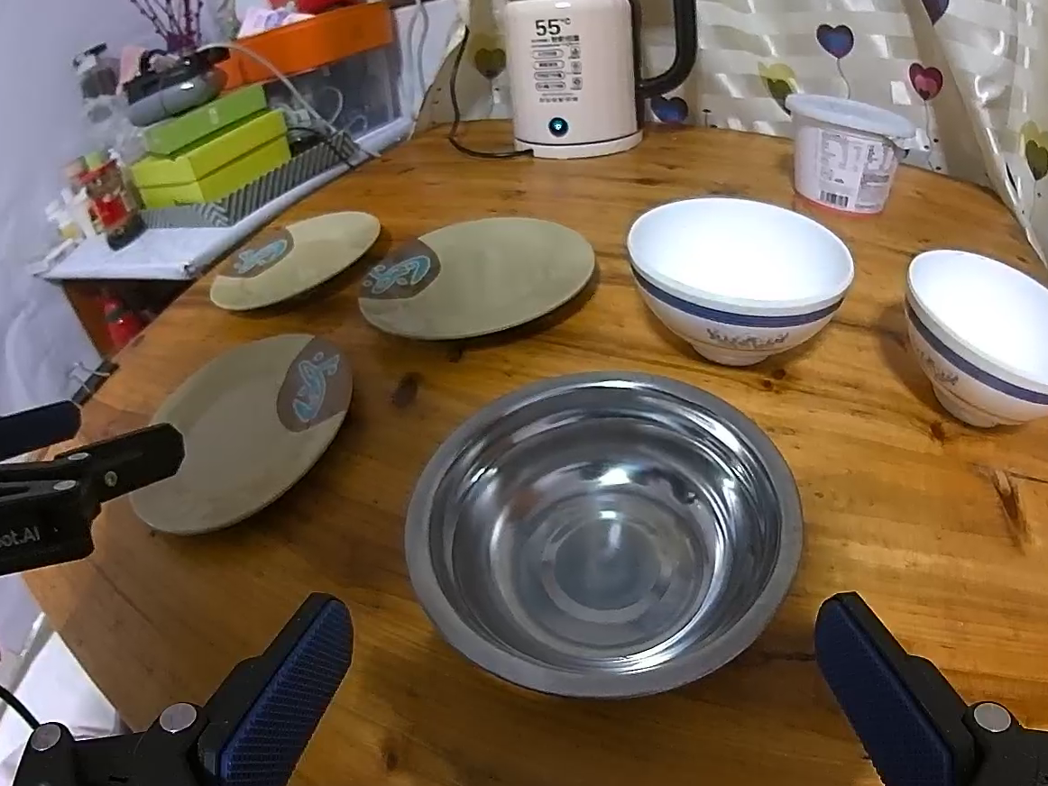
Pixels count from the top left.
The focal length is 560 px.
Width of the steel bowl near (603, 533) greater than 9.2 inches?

No

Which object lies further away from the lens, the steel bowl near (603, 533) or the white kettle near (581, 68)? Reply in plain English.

The white kettle lies farther out.

